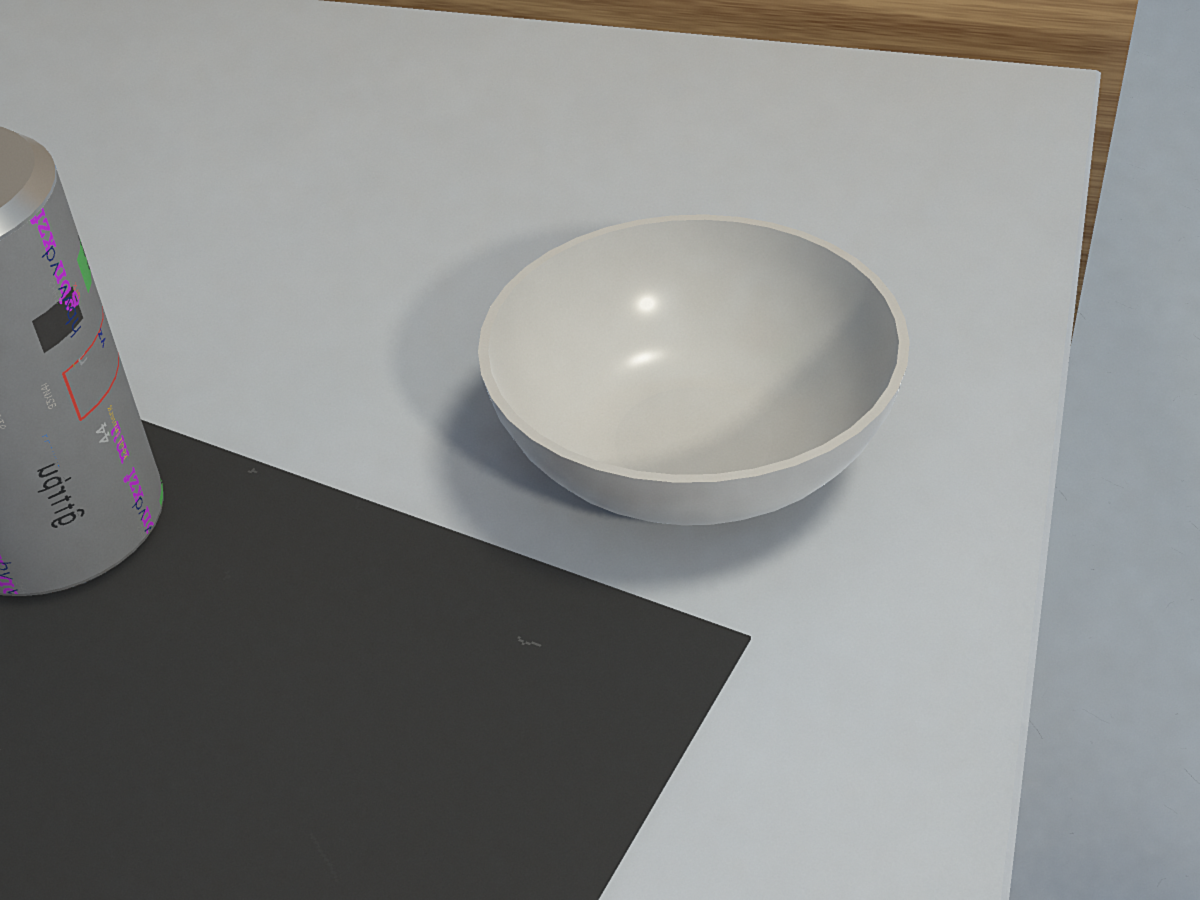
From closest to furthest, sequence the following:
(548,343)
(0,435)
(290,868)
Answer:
(290,868) → (0,435) → (548,343)

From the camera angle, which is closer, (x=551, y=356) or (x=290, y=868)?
(x=290, y=868)

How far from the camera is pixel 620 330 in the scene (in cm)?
50.2

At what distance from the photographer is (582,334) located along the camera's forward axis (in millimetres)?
497

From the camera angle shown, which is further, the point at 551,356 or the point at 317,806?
the point at 551,356

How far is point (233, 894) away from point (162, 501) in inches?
5.52

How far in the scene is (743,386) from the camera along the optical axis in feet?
1.62

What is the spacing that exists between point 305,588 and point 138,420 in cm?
7.0

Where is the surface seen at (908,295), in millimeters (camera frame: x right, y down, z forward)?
(107, -54, 533)

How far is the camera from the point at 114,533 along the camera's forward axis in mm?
443

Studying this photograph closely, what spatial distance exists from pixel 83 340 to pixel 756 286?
0.21 metres

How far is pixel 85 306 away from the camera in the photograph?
0.41m

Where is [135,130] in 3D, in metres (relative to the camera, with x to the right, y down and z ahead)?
(-0.195, -0.134, 0.645)

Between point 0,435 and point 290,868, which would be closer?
point 290,868

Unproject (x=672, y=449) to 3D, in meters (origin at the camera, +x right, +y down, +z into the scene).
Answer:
(0.022, 0.000, 0.475)

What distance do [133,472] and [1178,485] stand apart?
1.34 meters

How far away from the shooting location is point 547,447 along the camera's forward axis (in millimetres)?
418

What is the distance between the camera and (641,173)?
60.0 cm

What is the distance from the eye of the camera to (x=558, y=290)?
19.30 inches

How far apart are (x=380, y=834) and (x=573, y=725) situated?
5.7 centimetres

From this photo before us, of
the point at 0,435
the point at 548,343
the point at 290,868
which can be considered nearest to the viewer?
the point at 290,868

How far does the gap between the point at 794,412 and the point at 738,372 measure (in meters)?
0.03

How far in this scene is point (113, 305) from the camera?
0.55 metres
